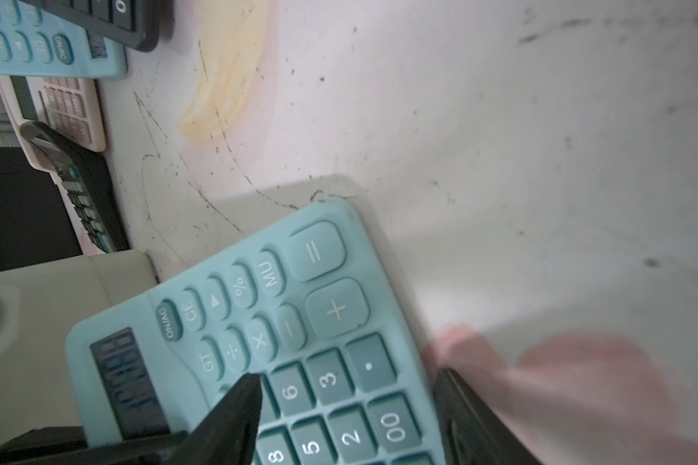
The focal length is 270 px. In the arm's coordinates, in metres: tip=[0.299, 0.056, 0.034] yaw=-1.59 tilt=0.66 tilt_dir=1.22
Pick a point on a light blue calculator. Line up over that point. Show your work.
Light blue calculator: at (286, 309)
Going straight down, the gripper lands at: (352, 379)
Error right in the picture ≈ -0.026 m
Error up in the picture ≈ 0.020 m
Picture right, in the arm's axes = (cos(yaw), sin(yaw)) = (cos(-1.59), sin(-1.59)) = (-0.019, -1.000)
Picture up, in the arm's axes = (-sin(yaw), cos(yaw)) = (1.000, -0.019)
Move = error right × picture right + error up × picture up = -0.026 × (-0.019, -1.000) + 0.020 × (1.000, -0.019) = (0.020, 0.026) m
Goal = tip + move = (0.299, 0.056) + (0.020, 0.026) = (0.319, 0.082) m
Length of the move = √(0.020² + 0.026²) = 0.033 m
Lined up already (within 0.02 m)? 0.033 ≥ 0.02, so no
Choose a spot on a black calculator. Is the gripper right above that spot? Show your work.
Black calculator: at (124, 20)
Going straight down, the gripper lands at: (352, 379)
Error right in the picture ≈ -0.138 m
Error up in the picture ≈ 0.136 m
Picture right, in the arm's axes = (cos(yaw), sin(yaw)) = (cos(-1.59), sin(-1.59)) = (-0.019, -1.000)
Picture up, in the arm's axes = (-sin(yaw), cos(yaw)) = (1.000, -0.019)
Move = error right × picture right + error up × picture up = -0.138 × (-0.019, -1.000) + 0.136 × (1.000, -0.019) = (0.139, 0.135) m
Goal = tip + move = (0.299, 0.056) + (0.139, 0.135) = (0.438, 0.191) m
Length of the move = √(0.139² + 0.135²) = 0.194 m
Lined up (within 0.02 m)? 0.194 ≥ 0.02, so no
